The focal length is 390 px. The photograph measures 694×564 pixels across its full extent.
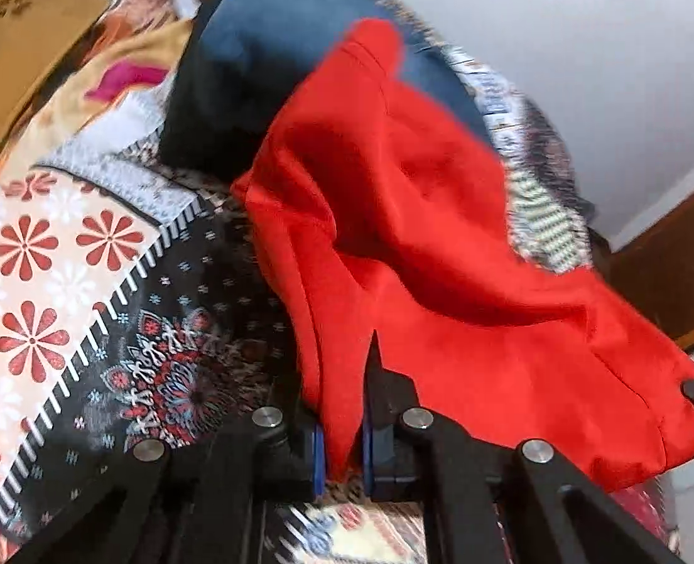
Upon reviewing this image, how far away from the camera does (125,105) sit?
0.270m

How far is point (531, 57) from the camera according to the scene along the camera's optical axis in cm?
116.4

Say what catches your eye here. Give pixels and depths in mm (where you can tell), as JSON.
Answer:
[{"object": "patchwork bedspread", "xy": [48, 292], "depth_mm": 158}, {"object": "large red garment", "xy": [424, 242]}]

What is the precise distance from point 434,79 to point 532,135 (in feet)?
1.625

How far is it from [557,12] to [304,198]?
1.483 metres

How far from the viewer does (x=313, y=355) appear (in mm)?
93

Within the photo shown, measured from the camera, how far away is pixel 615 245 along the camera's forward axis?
6.348 ft

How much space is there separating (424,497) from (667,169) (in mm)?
2270

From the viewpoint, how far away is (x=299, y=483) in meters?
0.068

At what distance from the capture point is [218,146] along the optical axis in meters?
0.249

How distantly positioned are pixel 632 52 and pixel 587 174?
2.256 feet

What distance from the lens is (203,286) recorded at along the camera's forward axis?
0.747ft

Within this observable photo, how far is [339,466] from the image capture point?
7.9 centimetres

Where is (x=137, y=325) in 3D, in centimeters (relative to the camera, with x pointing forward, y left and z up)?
(18.4, 11.1, -2.5)

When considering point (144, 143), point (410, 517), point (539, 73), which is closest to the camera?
point (410, 517)

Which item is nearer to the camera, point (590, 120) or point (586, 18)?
point (586, 18)

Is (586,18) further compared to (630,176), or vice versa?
(630,176)

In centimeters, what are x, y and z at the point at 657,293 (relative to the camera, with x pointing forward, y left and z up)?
(157.7, -165.7, -10.5)
